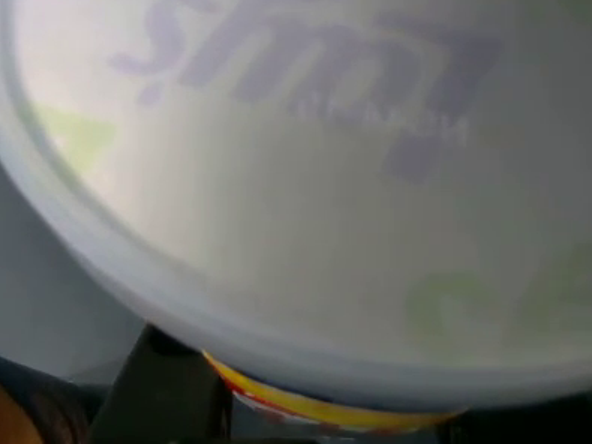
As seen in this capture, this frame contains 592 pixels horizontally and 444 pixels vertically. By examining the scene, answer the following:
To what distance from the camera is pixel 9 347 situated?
0.753 feet

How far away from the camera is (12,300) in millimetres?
241

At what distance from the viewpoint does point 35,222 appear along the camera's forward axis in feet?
0.85

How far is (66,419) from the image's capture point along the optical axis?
0.17 meters

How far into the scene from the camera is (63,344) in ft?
0.76

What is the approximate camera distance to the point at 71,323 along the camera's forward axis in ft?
0.78

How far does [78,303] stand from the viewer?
9.50 inches
